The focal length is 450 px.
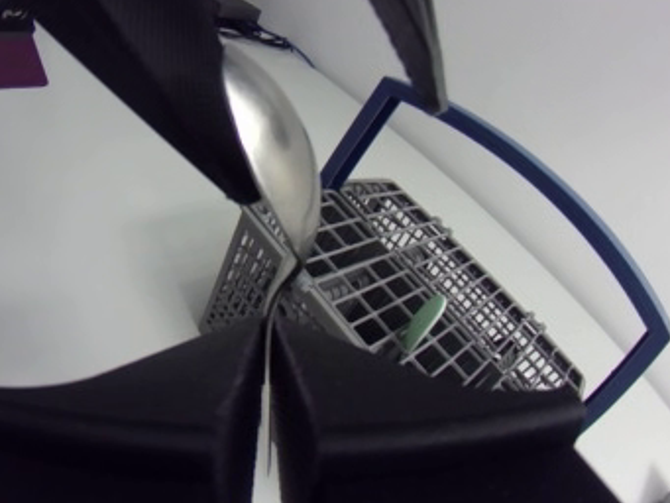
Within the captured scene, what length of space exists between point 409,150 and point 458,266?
51.1 cm

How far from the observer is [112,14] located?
2.90 inches

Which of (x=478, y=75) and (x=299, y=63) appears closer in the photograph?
(x=478, y=75)

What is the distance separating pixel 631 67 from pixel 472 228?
349mm

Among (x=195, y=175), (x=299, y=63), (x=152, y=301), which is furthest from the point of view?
(x=299, y=63)

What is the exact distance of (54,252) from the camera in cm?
29.4

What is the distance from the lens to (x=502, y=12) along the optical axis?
0.614 metres

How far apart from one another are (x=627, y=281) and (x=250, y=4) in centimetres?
99.1

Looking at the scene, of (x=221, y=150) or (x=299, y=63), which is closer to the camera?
(x=221, y=150)

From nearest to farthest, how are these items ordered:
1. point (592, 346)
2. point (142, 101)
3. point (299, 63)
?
point (142, 101) < point (592, 346) < point (299, 63)

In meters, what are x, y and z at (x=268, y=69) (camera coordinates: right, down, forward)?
(-0.119, -0.337, 0.776)

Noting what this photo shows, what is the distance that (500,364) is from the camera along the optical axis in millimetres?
240

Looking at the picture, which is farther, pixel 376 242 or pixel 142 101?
pixel 376 242

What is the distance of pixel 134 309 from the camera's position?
298 mm

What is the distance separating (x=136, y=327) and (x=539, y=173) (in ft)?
0.883

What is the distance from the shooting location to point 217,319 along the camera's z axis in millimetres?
294

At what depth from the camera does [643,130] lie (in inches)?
20.45

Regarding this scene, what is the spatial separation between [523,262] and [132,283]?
0.547 metres

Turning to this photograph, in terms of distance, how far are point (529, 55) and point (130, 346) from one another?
66.6 cm

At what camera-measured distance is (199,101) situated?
0.289 ft

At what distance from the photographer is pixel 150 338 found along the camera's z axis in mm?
287

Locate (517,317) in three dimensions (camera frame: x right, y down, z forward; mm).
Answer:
(128, 47, 293)

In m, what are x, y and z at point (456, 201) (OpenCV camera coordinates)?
(0.194, -0.076, 0.690)
